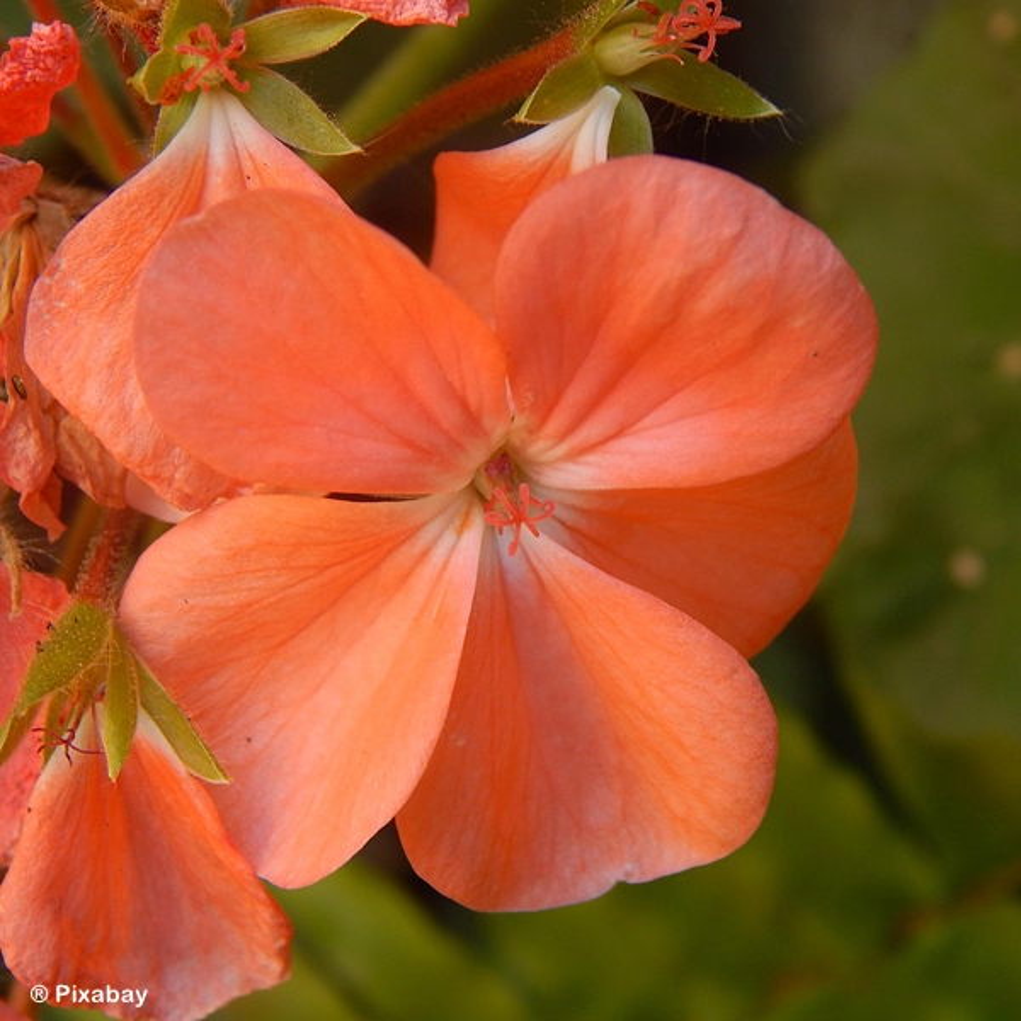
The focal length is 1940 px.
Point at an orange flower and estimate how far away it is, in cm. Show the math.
Location: (519, 535)
Edges: (239, 841), (770, 198)
Span in the image = sqrt((770 - 239)^2 + (841 - 198)^2) = 834 px
Actual span: about 4.4 cm
Distance = focal length * actual span / span in the image = 1940 * 4.4 / 834 = 10.2 cm
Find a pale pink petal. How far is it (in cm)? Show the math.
Location: (113, 278)
Edges: (92, 431), (218, 91)
Span in the image = sqrt((218 - 92)^2 + (431 - 91)^2) = 363 px
Actual span: about 1.9 cm
Distance = focal length * actual span / span in the image = 1940 * 1.9 / 363 = 10.2 cm
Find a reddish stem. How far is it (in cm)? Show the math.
Location: (453, 111)
Edges: (330, 182), (576, 38)
Span in the image = sqrt((576 - 330)^2 + (182 - 38)^2) = 285 px
Actual span: about 1.7 cm
Distance = focal length * actual span / span in the image = 1940 * 1.7 / 285 = 11.6 cm
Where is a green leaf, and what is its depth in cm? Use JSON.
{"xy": [701, 89], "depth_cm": 10.9}
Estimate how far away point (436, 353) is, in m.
0.098
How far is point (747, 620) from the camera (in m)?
0.117
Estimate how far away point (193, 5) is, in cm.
10.2
